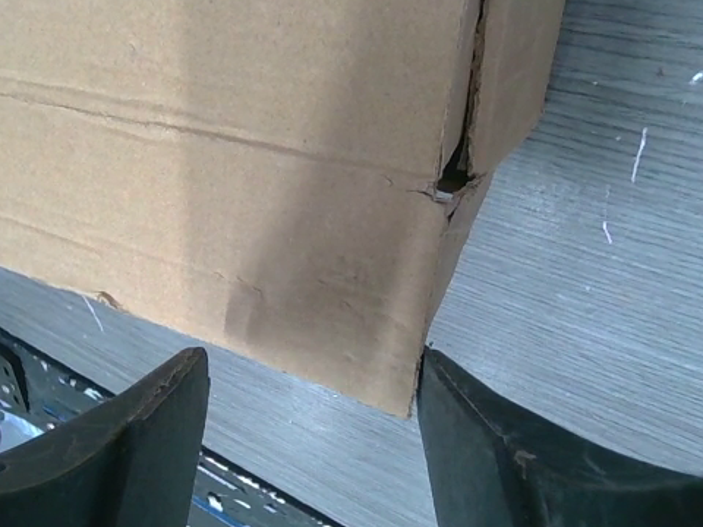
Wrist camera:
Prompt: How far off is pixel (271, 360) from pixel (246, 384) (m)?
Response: 0.188 m

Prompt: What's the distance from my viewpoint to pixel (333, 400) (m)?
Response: 0.296 m

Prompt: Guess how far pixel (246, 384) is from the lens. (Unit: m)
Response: 0.325 m

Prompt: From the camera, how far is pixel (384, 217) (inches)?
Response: 4.7 in

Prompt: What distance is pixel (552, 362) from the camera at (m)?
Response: 0.225 m

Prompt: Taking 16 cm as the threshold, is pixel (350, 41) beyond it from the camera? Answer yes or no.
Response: no

